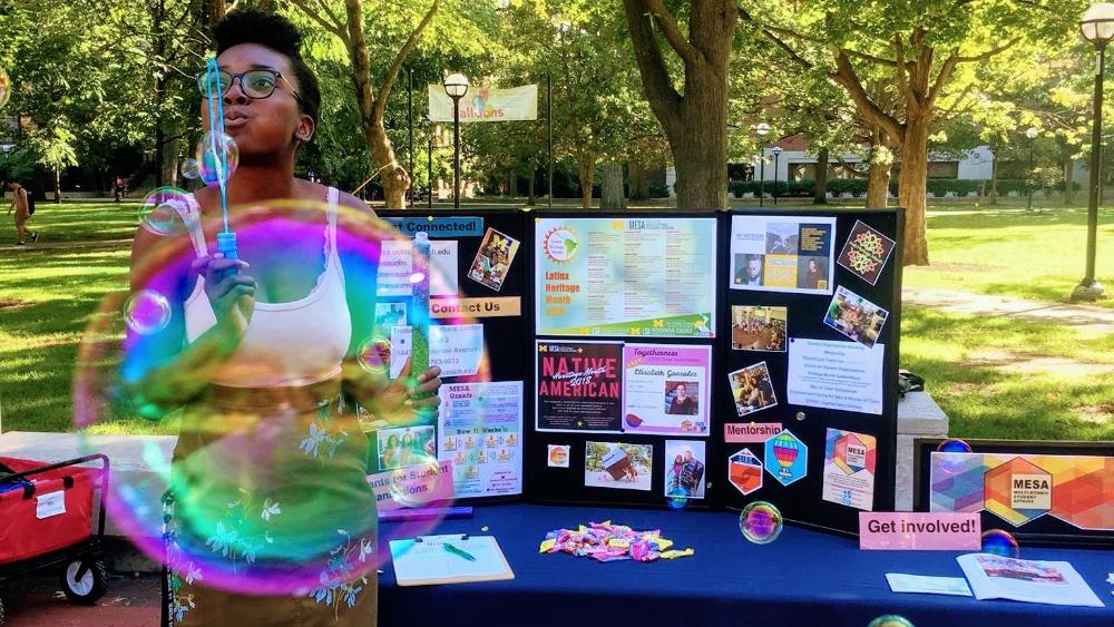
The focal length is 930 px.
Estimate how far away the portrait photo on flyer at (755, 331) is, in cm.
359.2
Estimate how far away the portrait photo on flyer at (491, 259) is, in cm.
374.0
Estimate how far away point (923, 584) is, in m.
3.08
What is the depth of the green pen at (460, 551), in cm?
336.3
